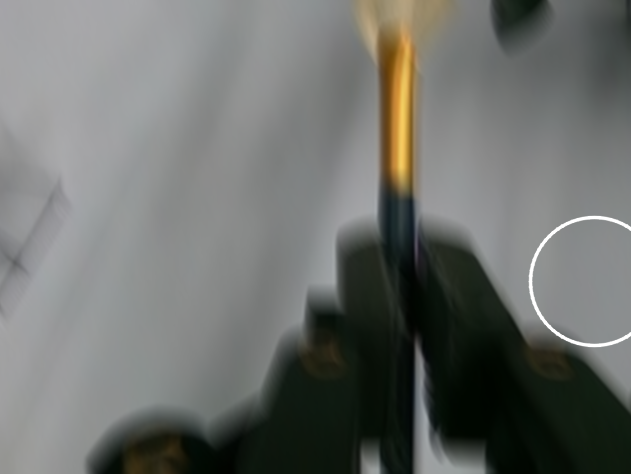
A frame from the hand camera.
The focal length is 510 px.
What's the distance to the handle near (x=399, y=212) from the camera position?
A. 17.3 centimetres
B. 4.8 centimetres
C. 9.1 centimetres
C
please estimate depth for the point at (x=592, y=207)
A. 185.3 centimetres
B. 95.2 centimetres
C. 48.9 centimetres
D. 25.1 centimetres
D
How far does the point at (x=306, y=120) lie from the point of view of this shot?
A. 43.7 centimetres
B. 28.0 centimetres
B
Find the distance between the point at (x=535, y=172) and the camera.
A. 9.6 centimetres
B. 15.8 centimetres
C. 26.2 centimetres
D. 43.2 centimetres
C
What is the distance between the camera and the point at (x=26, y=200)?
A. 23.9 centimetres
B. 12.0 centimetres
A
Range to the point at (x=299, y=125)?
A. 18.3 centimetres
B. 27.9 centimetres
B
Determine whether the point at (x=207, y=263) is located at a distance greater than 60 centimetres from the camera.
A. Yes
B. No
B
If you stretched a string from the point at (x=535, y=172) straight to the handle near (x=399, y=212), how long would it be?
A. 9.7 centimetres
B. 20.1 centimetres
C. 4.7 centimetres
B
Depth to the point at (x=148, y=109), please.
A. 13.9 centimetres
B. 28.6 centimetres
B
